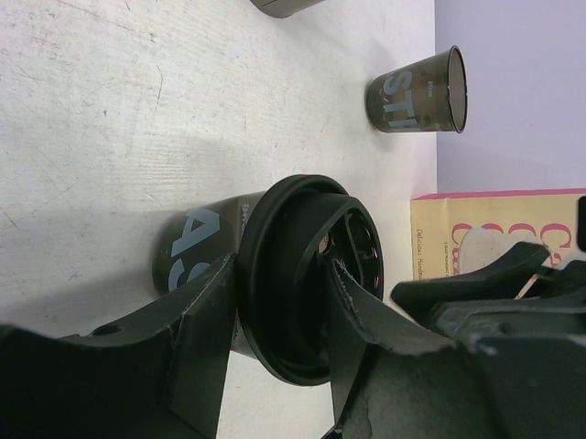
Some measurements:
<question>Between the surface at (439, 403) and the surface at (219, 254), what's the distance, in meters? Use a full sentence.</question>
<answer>In the real scene, the surface at (439, 403) and the surface at (219, 254) are separated by 0.141 meters, point to point.</answer>
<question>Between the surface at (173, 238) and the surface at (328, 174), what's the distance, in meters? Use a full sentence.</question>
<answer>In the real scene, the surface at (173, 238) and the surface at (328, 174) are separated by 0.188 meters, point to point.</answer>
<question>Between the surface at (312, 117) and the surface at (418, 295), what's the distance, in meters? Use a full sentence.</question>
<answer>In the real scene, the surface at (312, 117) and the surface at (418, 295) are separated by 0.182 meters, point to point.</answer>
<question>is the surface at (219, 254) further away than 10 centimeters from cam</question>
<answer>Yep.</answer>
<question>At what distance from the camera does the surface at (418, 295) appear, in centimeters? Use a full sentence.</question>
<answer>The surface at (418, 295) lies at roughly 22.3 centimeters from the camera.</answer>
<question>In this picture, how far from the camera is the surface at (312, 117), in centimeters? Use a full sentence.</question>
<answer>The depth of the surface at (312, 117) is 32.3 centimeters.</answer>
